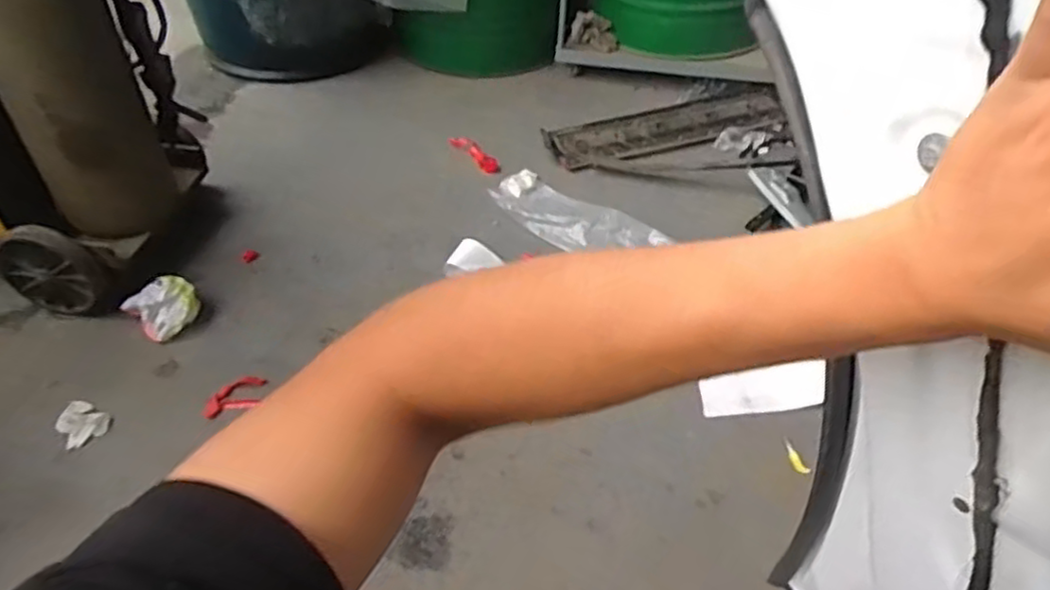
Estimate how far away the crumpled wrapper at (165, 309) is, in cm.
132.2
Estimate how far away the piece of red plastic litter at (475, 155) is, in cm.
175.5
